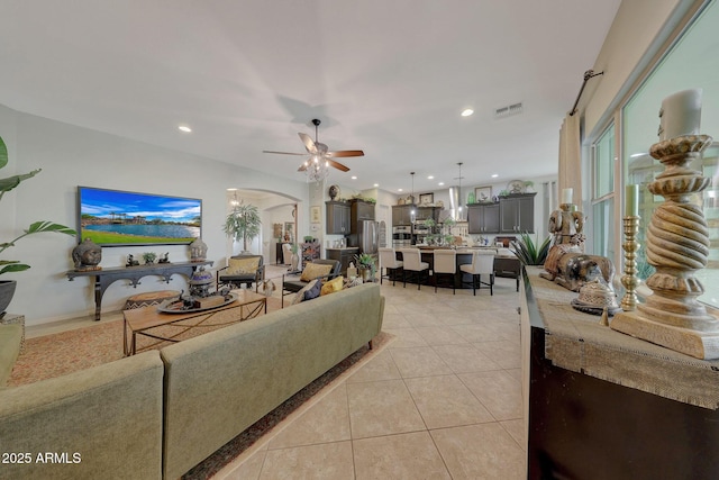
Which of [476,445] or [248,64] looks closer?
[476,445]

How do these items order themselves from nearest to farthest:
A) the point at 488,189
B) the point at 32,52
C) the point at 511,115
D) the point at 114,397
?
the point at 114,397 < the point at 32,52 < the point at 511,115 < the point at 488,189

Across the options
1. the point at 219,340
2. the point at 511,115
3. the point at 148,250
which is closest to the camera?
the point at 219,340

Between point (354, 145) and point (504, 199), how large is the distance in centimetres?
498

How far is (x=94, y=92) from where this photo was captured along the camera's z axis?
8.20 feet

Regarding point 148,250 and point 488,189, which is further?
point 488,189

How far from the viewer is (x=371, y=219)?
7484 mm

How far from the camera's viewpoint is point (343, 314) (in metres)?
1.98

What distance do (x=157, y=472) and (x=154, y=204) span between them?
433 centimetres

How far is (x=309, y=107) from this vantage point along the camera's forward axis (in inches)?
108

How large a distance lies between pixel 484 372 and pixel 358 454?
1.38m

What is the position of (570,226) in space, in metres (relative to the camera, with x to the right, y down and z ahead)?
(1.63, -0.10, 1.75)

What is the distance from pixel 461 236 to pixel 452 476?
6.91 m

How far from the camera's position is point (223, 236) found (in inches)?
192

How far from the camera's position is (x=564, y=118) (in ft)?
10.1

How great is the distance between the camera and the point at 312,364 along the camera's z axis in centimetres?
176

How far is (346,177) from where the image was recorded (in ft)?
20.5

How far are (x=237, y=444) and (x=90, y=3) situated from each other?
311cm

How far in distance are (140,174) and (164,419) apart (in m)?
4.42

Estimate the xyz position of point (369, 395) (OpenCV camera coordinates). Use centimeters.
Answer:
(8, 124, 181)

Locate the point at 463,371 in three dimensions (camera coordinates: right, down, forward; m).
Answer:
(0.97, 1.22, 2.11)

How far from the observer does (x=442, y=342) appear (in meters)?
2.65

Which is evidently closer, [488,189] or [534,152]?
[534,152]
